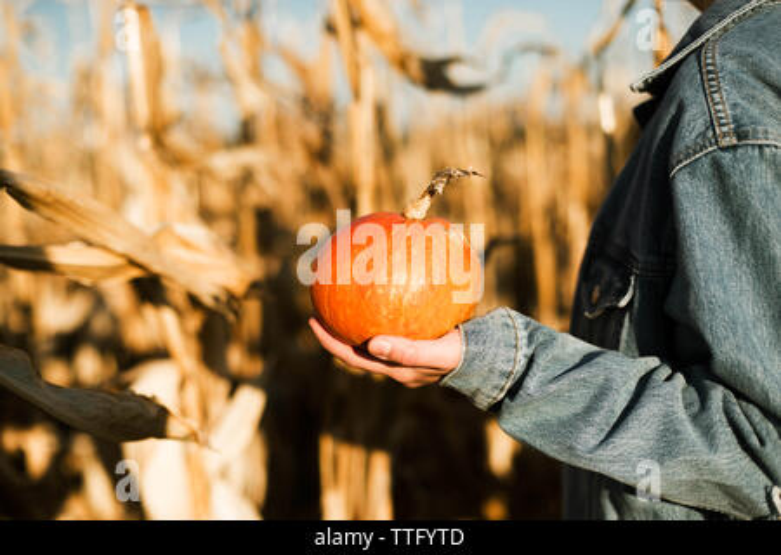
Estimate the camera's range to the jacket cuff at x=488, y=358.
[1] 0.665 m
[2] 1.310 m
[1]
